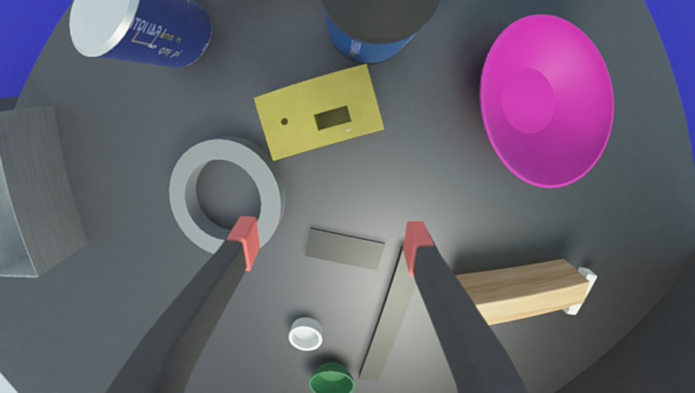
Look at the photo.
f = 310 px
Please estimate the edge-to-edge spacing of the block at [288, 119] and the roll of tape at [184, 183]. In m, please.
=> ~0.016 metres
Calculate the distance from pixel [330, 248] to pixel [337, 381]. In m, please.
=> ~0.196 metres
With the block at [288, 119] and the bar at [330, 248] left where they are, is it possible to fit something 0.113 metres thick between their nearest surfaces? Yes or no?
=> No
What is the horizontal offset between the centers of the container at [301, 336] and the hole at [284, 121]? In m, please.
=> ~0.228 metres
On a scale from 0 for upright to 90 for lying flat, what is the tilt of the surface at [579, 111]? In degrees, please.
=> ~47°
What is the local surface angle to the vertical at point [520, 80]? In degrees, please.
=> ~90°
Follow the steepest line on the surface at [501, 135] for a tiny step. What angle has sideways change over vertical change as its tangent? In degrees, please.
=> ~47°
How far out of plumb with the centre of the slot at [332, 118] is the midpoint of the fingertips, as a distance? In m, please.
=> ~0.059 metres
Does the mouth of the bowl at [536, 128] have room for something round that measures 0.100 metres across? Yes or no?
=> Yes
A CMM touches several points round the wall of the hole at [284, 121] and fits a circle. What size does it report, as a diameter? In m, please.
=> ~0.005 metres
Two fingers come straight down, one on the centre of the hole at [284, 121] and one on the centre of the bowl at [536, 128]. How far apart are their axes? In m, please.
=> ~0.223 metres
